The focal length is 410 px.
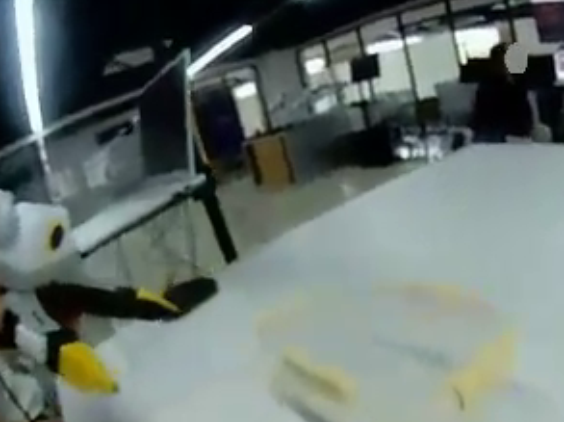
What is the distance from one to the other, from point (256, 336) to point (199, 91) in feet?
18.37

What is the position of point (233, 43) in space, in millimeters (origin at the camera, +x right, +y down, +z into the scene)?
(-785, -2396, 5495)

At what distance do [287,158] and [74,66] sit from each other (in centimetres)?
307.9

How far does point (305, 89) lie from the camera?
5607mm

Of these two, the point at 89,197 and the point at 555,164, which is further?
the point at 89,197

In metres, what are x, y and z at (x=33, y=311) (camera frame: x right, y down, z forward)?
(-0.206, 0.065, 0.281)

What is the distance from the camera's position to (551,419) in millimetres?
199

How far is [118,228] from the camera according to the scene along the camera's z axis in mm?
707

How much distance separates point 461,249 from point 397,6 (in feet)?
17.98

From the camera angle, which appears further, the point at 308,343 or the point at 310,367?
the point at 308,343

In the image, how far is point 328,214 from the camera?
0.82m

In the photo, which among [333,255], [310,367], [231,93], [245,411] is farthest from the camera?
[231,93]

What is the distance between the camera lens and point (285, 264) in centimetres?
63.1

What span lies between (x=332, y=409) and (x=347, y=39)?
5.72 meters

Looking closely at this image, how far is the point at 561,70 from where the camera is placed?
2532 millimetres

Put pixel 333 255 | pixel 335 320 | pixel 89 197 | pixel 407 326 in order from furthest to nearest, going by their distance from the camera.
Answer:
pixel 89 197
pixel 333 255
pixel 335 320
pixel 407 326

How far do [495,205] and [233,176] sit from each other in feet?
17.52

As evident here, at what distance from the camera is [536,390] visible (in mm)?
229

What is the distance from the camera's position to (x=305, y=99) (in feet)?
18.30

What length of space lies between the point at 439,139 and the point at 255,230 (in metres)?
2.54

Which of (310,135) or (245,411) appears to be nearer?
(245,411)

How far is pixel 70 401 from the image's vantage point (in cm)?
44.2

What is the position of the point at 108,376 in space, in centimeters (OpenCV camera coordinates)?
(-12.6, 10.4, 24.9)
